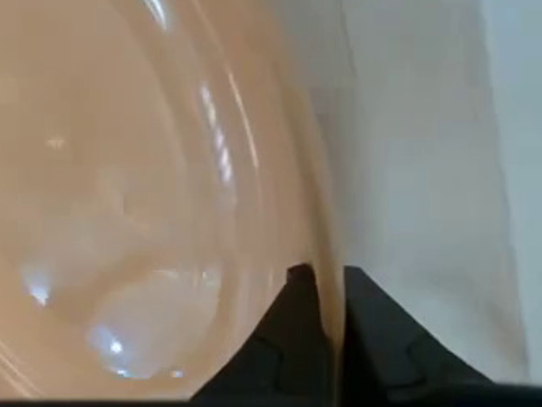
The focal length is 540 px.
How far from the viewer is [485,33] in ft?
0.577

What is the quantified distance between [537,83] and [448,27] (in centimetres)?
3.5

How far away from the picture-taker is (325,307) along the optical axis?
0.087m

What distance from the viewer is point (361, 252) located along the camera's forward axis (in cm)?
21.3

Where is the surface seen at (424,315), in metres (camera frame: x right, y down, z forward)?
(0.062, 0.045, 0.217)

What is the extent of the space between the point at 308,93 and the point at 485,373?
0.440 feet

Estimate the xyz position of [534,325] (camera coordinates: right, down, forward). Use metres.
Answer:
(0.102, 0.047, 0.207)

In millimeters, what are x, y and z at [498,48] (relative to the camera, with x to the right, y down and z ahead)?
(75, -51, 177)

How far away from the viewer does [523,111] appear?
0.181 meters

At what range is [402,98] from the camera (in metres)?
0.189

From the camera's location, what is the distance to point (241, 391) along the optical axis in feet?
0.197

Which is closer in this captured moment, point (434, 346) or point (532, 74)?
point (434, 346)

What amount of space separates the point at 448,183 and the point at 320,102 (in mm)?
55

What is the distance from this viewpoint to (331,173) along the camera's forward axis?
205 millimetres

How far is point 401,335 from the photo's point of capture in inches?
2.97

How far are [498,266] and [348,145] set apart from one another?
2.86 inches

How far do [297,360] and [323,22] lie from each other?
0.145m

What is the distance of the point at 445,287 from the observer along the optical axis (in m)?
0.210

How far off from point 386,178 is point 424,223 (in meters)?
0.023
